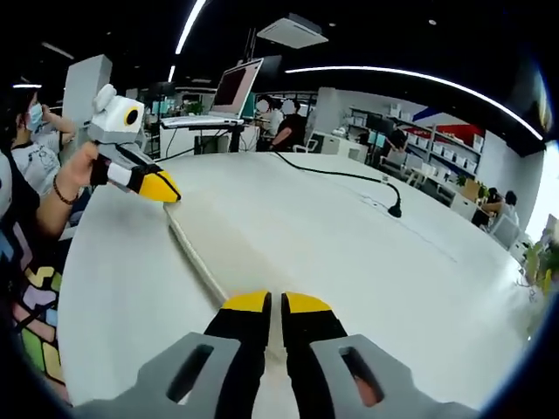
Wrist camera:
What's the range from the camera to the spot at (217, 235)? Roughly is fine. Depth: 17 cm.
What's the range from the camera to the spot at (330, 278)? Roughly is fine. Depth: 19 cm.
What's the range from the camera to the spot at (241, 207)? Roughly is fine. Depth: 29 cm.
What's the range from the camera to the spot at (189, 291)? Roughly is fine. Depth: 14 cm.
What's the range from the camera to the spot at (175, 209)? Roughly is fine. Depth: 20 cm.
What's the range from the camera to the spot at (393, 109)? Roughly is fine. Depth: 368 cm.
